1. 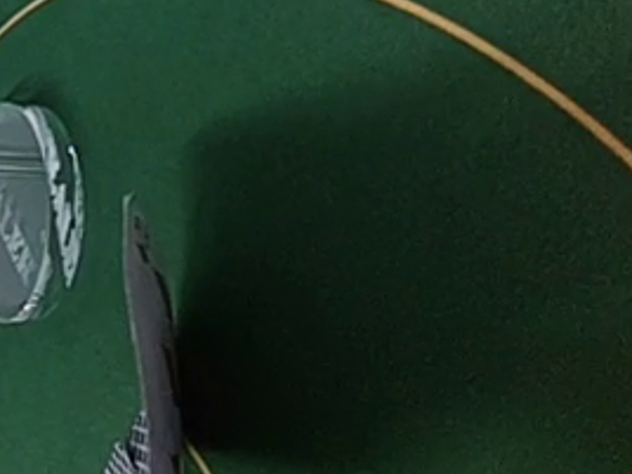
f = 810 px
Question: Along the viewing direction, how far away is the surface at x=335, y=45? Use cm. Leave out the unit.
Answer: 13.6

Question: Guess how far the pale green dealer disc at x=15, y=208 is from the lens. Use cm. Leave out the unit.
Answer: 19.8

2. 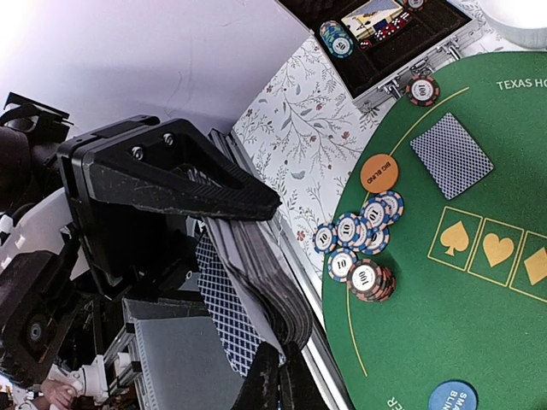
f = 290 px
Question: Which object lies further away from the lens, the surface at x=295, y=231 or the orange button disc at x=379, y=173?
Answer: surface at x=295, y=231

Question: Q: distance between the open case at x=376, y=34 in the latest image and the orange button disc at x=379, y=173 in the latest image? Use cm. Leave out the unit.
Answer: 22.0

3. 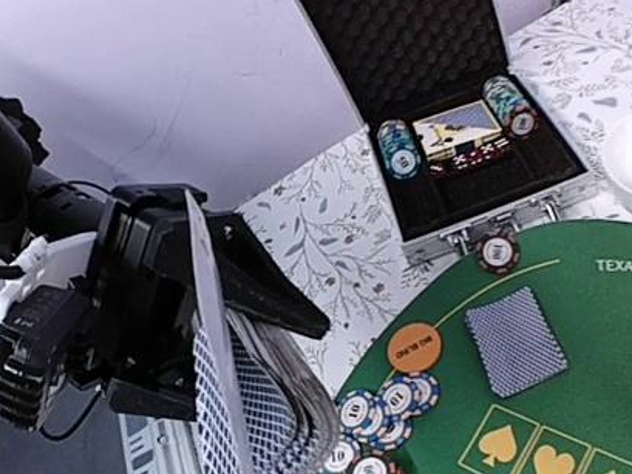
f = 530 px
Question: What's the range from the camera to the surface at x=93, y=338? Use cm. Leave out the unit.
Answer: 21.4

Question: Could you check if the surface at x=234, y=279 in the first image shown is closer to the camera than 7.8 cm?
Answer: No

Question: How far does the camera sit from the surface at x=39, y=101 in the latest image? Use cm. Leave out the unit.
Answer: 58.6

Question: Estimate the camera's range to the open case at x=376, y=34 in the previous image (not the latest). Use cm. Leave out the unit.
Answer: 36.3

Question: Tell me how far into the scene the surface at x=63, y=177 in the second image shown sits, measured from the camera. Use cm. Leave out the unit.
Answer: 11.3

